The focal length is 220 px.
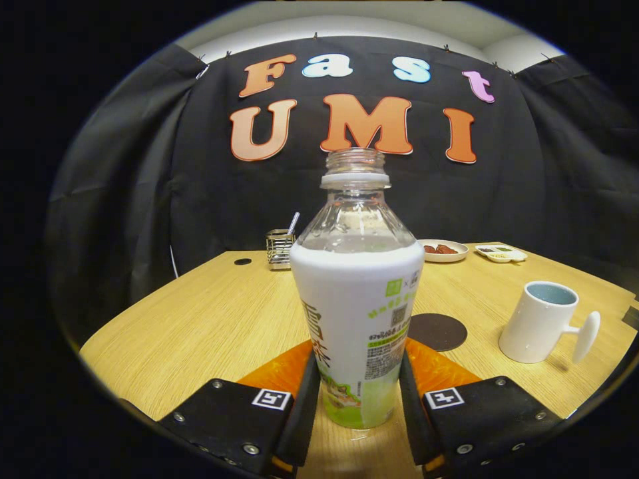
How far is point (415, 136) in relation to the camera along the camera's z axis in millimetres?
714

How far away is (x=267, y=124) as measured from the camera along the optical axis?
759 mm

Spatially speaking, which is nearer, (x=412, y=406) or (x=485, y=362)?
(x=412, y=406)

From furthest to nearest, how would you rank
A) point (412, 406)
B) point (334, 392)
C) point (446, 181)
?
1. point (446, 181)
2. point (334, 392)
3. point (412, 406)

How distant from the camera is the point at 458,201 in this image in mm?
745

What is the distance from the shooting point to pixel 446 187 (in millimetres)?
739

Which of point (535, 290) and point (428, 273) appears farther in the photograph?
point (428, 273)

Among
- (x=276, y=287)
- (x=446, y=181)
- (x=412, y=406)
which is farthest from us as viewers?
(x=446, y=181)

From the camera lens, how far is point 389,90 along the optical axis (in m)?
0.687

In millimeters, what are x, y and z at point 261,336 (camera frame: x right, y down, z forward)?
(-84, 146, 261)

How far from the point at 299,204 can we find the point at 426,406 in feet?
2.596

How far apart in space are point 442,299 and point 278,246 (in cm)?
39.2

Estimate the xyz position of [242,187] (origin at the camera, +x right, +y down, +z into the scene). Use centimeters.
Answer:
(-31.5, -23.8, 81.9)

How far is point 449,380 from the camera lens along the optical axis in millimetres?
68

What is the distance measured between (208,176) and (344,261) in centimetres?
95.7

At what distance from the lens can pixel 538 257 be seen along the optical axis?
43.2cm

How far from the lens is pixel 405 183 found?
75.0 centimetres

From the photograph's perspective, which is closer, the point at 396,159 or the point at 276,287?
the point at 276,287

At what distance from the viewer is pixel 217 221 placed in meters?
0.861

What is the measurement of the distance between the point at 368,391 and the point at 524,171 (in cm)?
125.2

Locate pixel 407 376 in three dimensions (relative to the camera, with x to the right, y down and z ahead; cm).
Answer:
(4.0, 7.9, 8.2)

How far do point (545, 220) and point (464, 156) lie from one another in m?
0.669

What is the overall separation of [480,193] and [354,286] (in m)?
0.971
